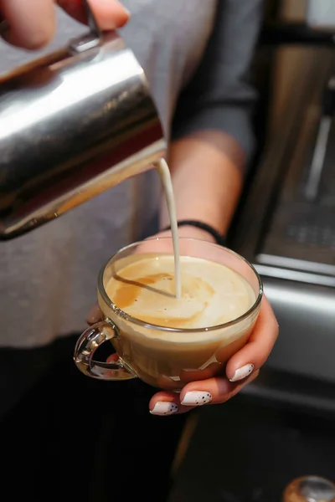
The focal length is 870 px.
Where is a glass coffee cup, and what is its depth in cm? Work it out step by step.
Position in the image: (164, 340)
Opposite edges: (79, 366), (255, 269)
Size in the image = sqrt((255 - 79)^2 + (366 - 269)^2) = 201 px
Real size: about 12.5 cm
Depth = focal length * real size / size in the image = 870 * 12.5 / 201 = 54.1 cm
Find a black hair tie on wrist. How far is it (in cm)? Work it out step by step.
Position in the image: (203, 227)
Opposite edges: (168, 226), (224, 238)
Size in the image = sqrt((224 - 168)^2 + (238 - 226)^2) = 57 px
Real size: about 4.3 cm
Depth = focal length * real size / size in the image = 870 * 4.3 / 57 = 65.6 cm
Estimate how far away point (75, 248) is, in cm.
70.5
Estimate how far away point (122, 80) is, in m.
0.477
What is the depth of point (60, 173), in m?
0.471
